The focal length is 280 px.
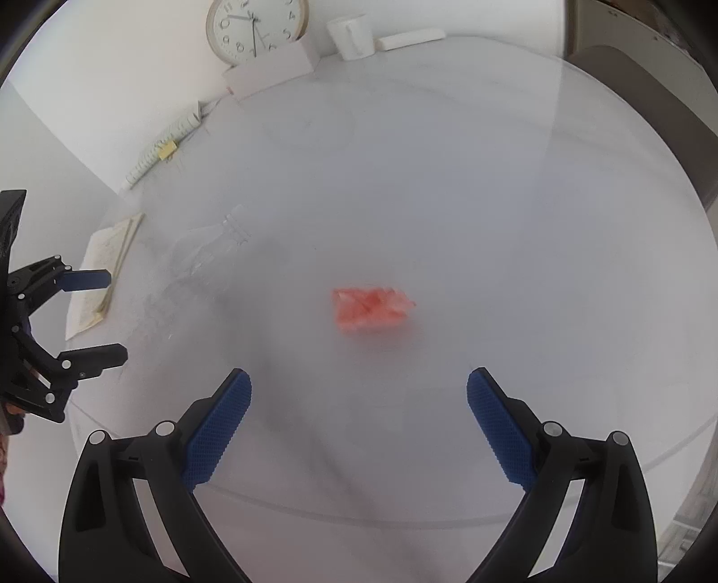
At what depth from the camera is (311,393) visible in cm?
18.5

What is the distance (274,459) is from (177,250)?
0.908ft

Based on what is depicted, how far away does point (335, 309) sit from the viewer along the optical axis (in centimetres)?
19.6

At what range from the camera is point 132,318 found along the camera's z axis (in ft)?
0.93

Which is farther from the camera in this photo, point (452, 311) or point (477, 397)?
point (452, 311)

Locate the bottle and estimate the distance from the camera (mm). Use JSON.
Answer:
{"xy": [204, 250], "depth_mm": 278}

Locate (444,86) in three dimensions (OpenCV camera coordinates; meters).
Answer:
(0.121, -0.292, 0.292)

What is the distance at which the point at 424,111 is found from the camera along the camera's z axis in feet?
0.90

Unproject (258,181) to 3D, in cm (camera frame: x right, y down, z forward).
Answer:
(-11.8, -13.7, 29.8)

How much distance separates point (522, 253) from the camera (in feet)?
0.59

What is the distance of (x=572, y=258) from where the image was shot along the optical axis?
0.17 meters

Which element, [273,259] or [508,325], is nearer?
[508,325]

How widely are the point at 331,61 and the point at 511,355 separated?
62.6 cm

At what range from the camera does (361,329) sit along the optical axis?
0.633ft

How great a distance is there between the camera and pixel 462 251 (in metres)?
0.19

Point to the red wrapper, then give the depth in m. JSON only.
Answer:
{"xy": [369, 309], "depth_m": 0.179}

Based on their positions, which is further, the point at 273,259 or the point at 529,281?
the point at 273,259

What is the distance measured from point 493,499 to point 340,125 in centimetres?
39.9

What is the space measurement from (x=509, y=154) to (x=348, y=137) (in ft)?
0.58
